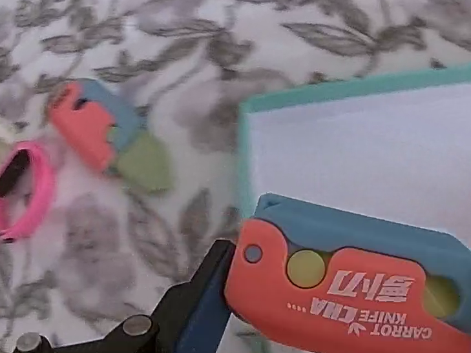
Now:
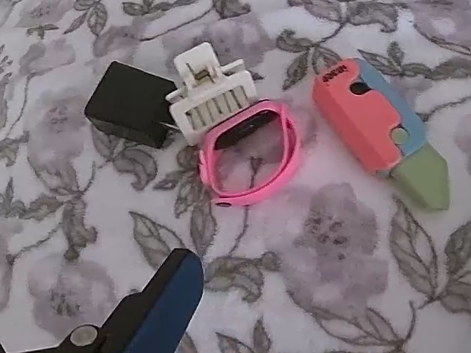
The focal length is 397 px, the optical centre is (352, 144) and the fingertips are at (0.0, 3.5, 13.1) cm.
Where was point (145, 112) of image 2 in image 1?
out of view
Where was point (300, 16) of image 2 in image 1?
[48, 58]
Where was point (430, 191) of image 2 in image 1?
[148, 176]
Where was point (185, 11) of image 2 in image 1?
out of view
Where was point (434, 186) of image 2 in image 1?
[152, 170]
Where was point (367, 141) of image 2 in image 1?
[89, 148]
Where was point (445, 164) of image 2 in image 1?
[164, 145]
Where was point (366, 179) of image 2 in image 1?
[104, 183]
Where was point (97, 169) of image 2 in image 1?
out of view
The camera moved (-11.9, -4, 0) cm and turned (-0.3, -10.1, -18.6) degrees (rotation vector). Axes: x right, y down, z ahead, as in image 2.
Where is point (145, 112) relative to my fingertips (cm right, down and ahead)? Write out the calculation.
In image 1: out of view, so can't triangulate
Depth by eye ≈ 21.2 cm
Right of the camera ≈ -12.2 cm
Down from the camera ≈ -1.9 cm
From the fingertips = (right, down, depth) - fingertips = (-12.2, -1.9, 21.2) - (0.0, 3.5, 13.1) = (-12.2, -5.4, 8.1) cm
Would the fingertips close on that exact spot? no
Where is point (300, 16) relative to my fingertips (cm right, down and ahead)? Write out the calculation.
In image 1: (48, 58)
Lens distortion: too large to triangulate
Depth by eye ≈ 26.6 cm
Right of the camera ≈ -3.6 cm
Down from the camera ≈ -8.9 cm
From the fingertips = (right, down, depth) - fingertips = (-3.6, -8.9, 26.6) - (0.0, 3.5, 13.1) = (-3.6, -12.4, 13.5) cm
Would the fingertips close on that exact spot? no
